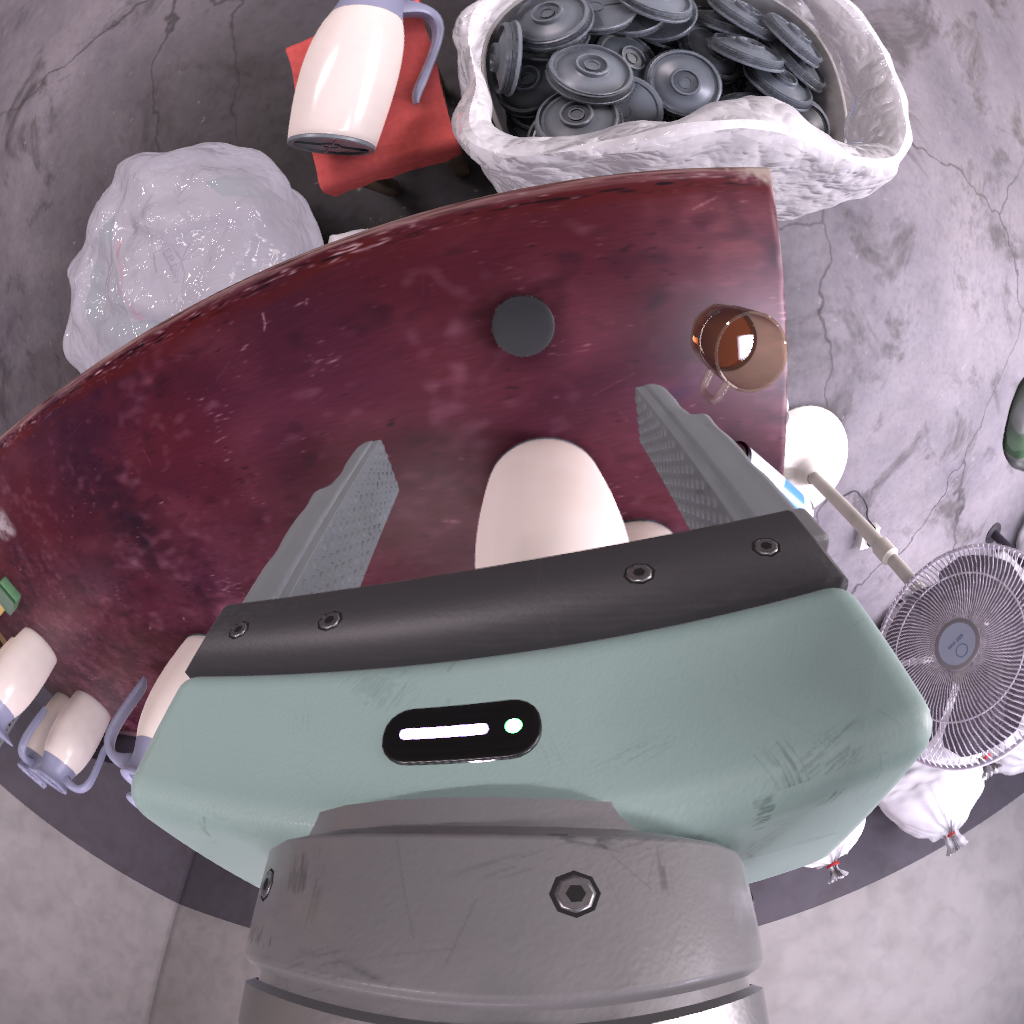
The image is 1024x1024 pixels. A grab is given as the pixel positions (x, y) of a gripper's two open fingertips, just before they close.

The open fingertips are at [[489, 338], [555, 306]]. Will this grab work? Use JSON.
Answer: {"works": true}

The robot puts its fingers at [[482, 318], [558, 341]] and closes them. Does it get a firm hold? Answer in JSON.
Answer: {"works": true}

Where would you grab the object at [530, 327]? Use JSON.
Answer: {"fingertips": [[481, 328], [563, 318]]}

